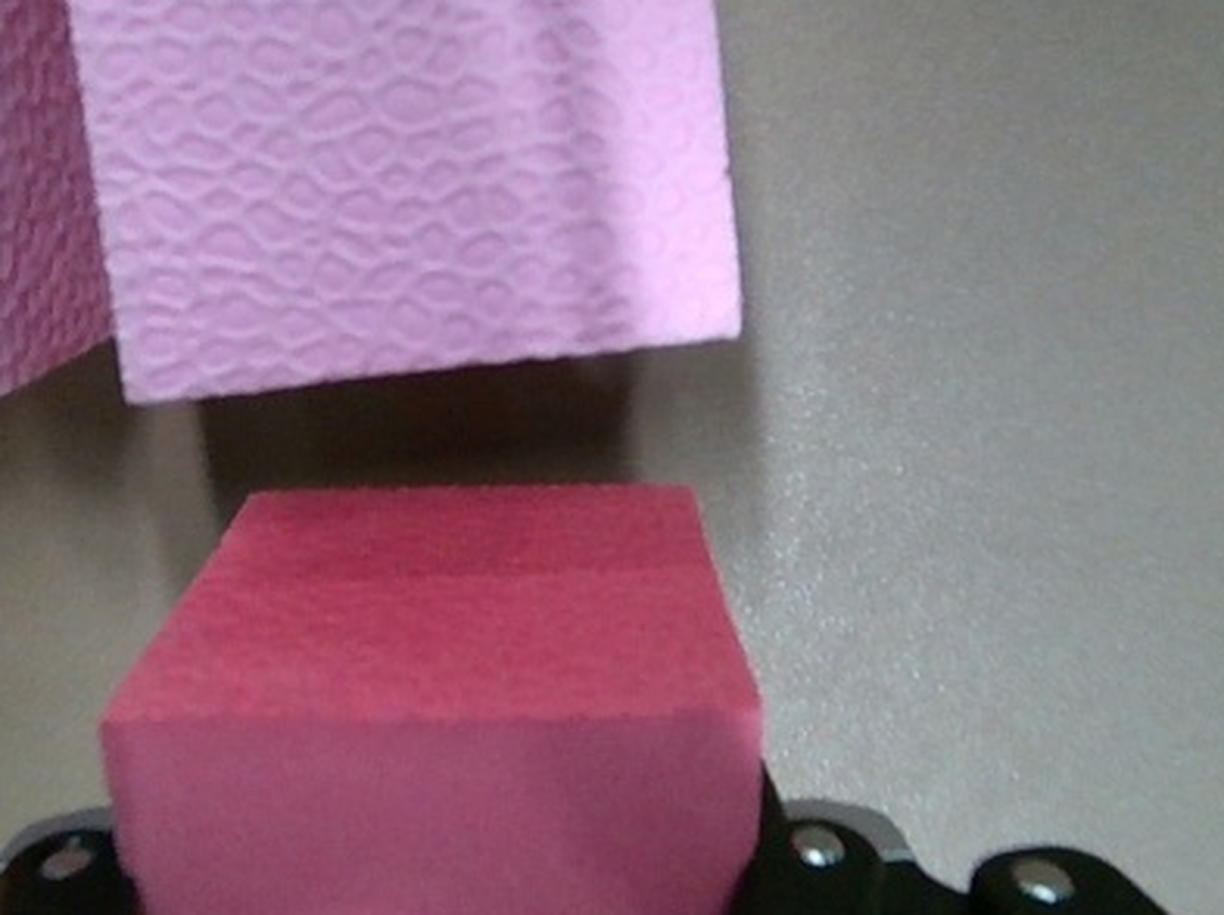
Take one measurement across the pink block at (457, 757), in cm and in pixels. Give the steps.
Actual size ≈ 5.5 cm
Opposite edges: (107, 757), (758, 757)
Size in the image = 758 − 107 = 651 px
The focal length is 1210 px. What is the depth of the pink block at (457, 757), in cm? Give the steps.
Depth = focal length × actual size ÷ size in the image = 1210 × 5.5 ÷ 651 = 10.2 cm
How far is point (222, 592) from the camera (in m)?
0.121
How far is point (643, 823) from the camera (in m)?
0.102
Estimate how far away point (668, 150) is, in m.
0.111
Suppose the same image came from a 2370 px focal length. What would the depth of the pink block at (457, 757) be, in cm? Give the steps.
Depth = focal length × actual size ÷ size in the image = 2370 × 5.5 ÷ 651 = 20.0 cm
